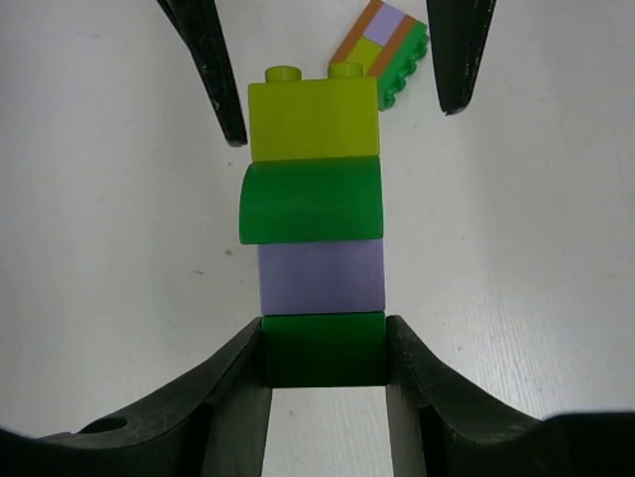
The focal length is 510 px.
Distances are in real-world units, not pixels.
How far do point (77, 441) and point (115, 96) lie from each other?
0.42 metres

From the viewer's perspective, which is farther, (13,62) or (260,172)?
(13,62)

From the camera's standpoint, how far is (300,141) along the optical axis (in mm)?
125

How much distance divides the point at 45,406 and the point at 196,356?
0.406 feet

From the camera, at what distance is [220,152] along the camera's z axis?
0.41 m

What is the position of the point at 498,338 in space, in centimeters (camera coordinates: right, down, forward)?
(13.3, 7.3, 36.0)

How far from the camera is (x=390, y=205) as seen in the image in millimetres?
387

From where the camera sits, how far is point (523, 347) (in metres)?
0.36

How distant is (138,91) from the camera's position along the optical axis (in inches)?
16.91

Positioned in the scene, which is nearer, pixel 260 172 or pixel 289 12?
pixel 260 172

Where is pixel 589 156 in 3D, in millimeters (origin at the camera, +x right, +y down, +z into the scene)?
(208, -63, 375)

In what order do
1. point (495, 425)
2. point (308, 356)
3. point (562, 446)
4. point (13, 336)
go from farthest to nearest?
point (13, 336) > point (308, 356) > point (495, 425) > point (562, 446)

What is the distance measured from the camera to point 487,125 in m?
0.39

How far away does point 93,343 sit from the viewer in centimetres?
39.6

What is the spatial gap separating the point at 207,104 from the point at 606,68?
1.040ft

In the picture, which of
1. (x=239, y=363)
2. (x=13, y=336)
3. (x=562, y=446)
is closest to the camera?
(x=562, y=446)

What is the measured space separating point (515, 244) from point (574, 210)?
0.170 feet

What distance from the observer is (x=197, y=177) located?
1.345 ft

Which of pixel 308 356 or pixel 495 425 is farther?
pixel 308 356

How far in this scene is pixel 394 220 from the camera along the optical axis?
38.4 cm

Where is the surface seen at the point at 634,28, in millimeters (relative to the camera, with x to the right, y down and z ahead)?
(250, -166, 388)

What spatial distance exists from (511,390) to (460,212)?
0.14 meters

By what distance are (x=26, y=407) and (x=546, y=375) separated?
1.291 ft
